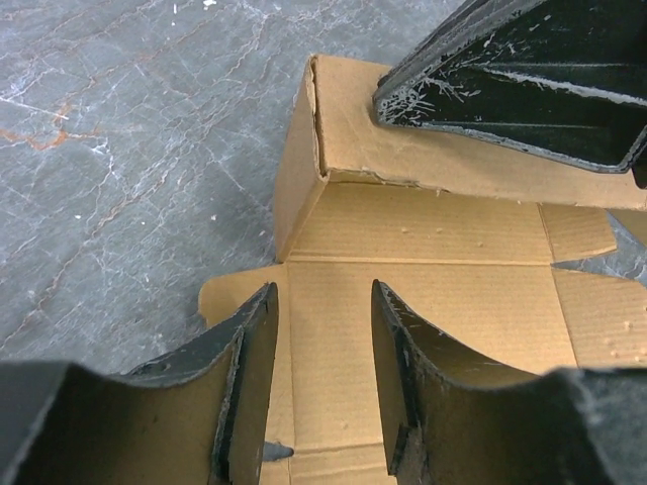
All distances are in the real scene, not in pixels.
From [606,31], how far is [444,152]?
0.06m

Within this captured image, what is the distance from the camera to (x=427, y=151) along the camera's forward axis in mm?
146

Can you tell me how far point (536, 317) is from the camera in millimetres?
234

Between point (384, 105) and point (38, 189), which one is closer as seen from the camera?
point (384, 105)

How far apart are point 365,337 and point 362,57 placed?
19.5 cm

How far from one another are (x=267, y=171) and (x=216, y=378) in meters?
0.17

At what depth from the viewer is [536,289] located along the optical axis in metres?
0.24

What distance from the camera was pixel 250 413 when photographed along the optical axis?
95mm

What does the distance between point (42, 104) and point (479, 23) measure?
21.4cm

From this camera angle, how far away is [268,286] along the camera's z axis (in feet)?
0.47

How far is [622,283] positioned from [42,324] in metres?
0.33

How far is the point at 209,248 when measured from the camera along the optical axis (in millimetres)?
200

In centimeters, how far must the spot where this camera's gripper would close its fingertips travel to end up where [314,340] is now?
5.3

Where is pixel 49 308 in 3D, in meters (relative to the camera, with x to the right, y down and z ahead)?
(-0.123, 0.029, 0.171)

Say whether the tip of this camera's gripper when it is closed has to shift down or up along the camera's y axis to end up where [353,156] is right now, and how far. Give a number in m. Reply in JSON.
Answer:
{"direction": "up", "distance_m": 0.049}

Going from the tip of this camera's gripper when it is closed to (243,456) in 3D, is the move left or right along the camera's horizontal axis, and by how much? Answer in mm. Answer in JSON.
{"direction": "left", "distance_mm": 17}

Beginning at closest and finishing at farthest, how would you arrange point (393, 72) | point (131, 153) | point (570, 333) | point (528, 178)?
point (393, 72), point (528, 178), point (131, 153), point (570, 333)

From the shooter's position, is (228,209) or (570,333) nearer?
(228,209)

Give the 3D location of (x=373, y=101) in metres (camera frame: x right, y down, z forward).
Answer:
(0.015, -0.050, 0.140)

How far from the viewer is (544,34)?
0.11m

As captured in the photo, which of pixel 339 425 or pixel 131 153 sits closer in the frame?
pixel 339 425

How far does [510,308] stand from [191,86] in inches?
8.96

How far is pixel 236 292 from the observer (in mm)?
189

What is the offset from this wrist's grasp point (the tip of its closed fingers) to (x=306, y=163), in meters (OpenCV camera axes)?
(-0.006, -0.048, -0.006)

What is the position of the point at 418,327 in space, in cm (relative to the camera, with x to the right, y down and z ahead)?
(2.2, 2.1, 10.0)

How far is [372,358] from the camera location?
0.651 feet

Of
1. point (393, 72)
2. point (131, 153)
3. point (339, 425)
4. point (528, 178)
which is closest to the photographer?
point (393, 72)
